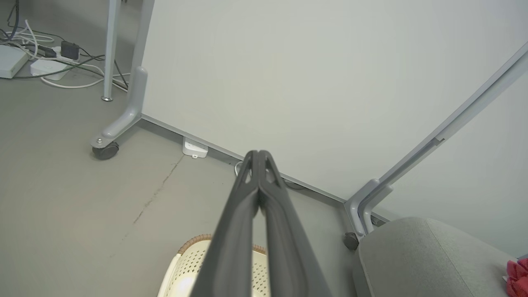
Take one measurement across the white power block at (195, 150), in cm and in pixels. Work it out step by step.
Real size ≈ 9.3 cm
Opposite edges: (183, 145), (206, 154)
Apparent size = √((206 - 183)² + (154 - 145)²) = 25 px
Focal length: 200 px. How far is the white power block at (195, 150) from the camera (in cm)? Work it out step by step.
Distance from the camera = focal length · real size / apparent size = 200 · 9.3 / 25 = 74.4 cm
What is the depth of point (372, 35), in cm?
54.8
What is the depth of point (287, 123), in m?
0.711
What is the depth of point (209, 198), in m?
0.678
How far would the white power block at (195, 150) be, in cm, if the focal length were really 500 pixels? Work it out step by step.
Distance from the camera = focal length · real size / apparent size = 500 · 9.3 / 25 = 186.0 cm
